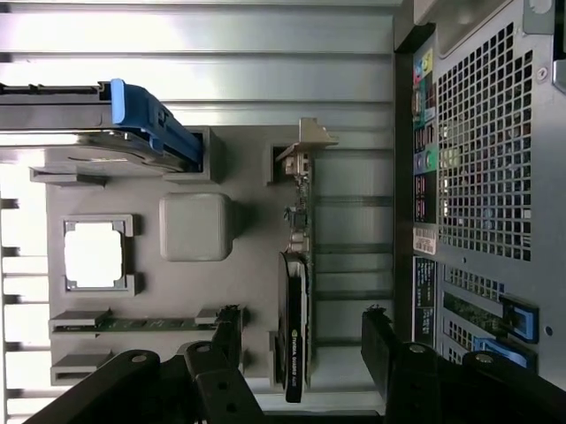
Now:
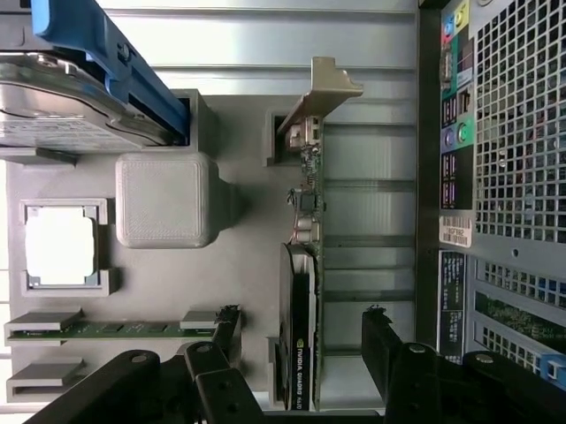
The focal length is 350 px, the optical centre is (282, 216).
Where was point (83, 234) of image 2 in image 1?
[112, 245]
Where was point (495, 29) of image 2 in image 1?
[452, 78]
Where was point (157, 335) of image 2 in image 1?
[176, 329]
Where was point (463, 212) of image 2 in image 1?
[430, 225]
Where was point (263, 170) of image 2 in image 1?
[263, 189]
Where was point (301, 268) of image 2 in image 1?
[294, 273]
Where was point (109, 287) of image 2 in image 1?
[134, 289]
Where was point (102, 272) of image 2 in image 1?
[128, 277]
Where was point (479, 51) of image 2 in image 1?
[440, 95]
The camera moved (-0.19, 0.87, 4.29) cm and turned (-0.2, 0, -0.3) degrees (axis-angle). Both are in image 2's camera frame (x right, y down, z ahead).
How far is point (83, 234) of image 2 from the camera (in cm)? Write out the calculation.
Same point in image 1: (112, 245)
Lens distortion: small
With the camera's turn undone = (112, 245) rotated by (0.2, 0, 0.3) degrees = (112, 243)
Parallax in x = 112 - 83 = 29 px
Pixels from centre = 112 - 282 = -170 px
Depth = (focal length · move right - pixels from centre · move ahead) / parallax = (350 · (-0.19) - (-170) · 4.29) / 29 = (-66.5 - (-729.3)) / 29 = 662.8 / 29 = 22.9 cm
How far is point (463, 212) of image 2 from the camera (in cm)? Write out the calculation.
Same point in image 1: (430, 225)
Lens distortion: small
With the camera's turn undone = (430, 225) rotated by (0.2, 0, 0.3) degrees = (430, 225)
Parallax in x = 430 - 463 = -33 px
Pixels from centre = 430 - 282 = 148 px
Depth = (focal length · move right - pixels from centre · move ahead) / parallax = (350 · (-0.19) - 148 · 4.29) / (-33) = (-66.5 - 634.92) / (-33) = -701.42 / (-33) = 21.3 cm
